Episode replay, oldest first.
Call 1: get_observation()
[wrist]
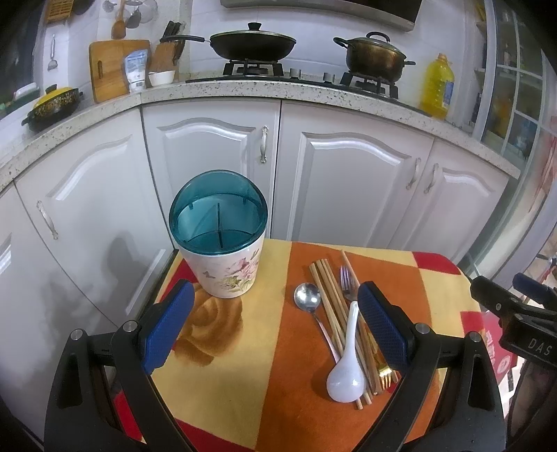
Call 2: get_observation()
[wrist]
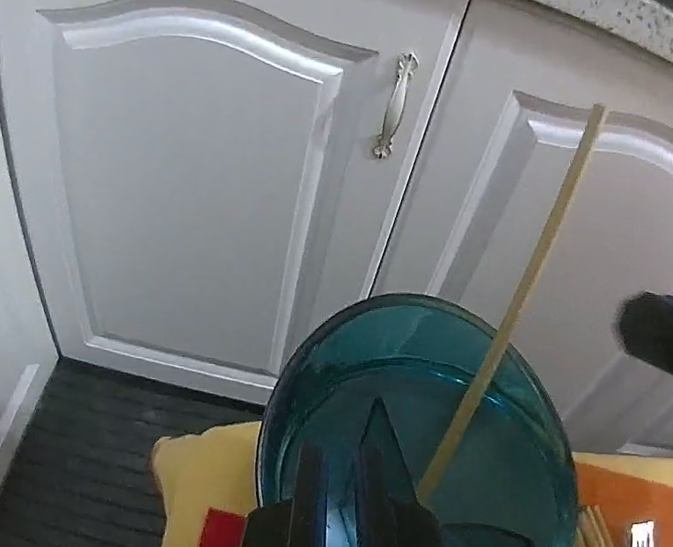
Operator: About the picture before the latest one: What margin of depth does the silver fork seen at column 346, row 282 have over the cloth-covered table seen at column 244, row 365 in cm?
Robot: Just about 10.4 cm.
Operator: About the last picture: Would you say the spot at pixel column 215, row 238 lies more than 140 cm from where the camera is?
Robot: Nope.
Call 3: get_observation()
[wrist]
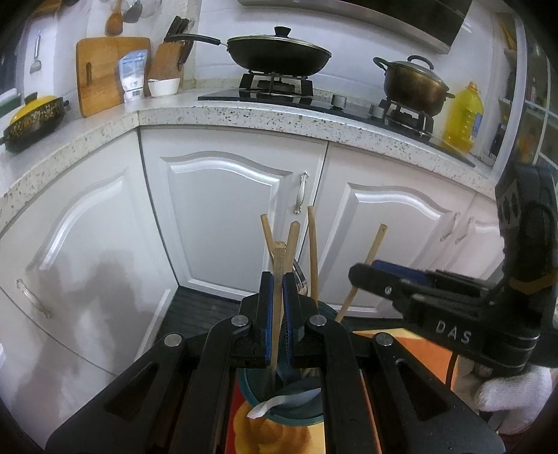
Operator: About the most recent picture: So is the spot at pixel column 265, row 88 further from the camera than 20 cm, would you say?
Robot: Yep.
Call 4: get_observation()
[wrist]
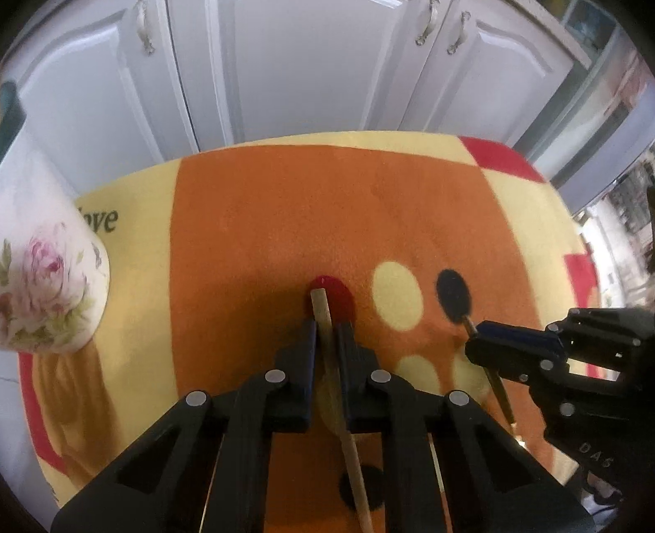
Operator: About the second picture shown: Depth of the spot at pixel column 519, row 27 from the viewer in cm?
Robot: Roughly 40.6 cm.
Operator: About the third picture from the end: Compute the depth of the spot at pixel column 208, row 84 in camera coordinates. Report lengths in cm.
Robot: It's about 47.5 cm away.
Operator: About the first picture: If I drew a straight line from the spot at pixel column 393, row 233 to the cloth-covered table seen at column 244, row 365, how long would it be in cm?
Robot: They're about 67.4 cm apart.
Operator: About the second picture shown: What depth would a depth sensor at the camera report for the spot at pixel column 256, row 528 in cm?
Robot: I'd say 8.7 cm.
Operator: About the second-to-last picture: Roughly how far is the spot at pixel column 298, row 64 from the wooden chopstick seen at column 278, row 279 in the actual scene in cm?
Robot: Straight line: 60.3 cm.
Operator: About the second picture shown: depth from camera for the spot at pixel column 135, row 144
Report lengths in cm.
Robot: Estimated at 52.7 cm.
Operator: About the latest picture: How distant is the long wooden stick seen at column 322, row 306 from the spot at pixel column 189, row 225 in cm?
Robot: ~9.6 cm
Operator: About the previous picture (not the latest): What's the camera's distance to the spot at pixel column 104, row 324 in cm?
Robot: About 36.9 cm.
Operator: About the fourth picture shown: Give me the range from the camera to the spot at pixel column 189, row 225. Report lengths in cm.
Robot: 14.1 cm from the camera.
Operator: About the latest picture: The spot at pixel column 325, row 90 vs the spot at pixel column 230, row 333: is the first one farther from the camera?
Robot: Yep.
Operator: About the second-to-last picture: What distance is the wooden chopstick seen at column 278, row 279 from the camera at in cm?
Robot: The depth is 11.8 cm.
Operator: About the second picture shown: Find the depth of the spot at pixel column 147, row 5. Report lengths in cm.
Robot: Roughly 42.3 cm.
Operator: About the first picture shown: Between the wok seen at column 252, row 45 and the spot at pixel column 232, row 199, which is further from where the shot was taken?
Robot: My answer is the wok seen at column 252, row 45.
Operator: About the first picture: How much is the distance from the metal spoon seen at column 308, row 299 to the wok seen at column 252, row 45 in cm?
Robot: About 75.1 cm.
